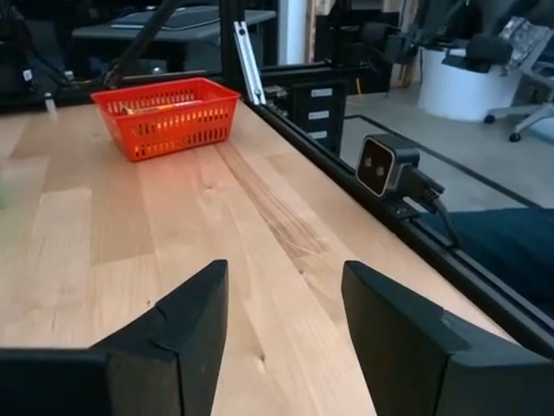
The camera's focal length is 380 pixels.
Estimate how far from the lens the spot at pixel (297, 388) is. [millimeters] 229 millimeters.
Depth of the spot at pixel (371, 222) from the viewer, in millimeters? 374 millimeters.
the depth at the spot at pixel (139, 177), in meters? 0.453 meters.
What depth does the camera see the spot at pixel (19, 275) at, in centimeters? 28.4 centimeters.
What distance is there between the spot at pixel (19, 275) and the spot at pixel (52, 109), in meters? 0.493 meters.
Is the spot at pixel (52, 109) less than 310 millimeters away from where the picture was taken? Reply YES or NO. NO.
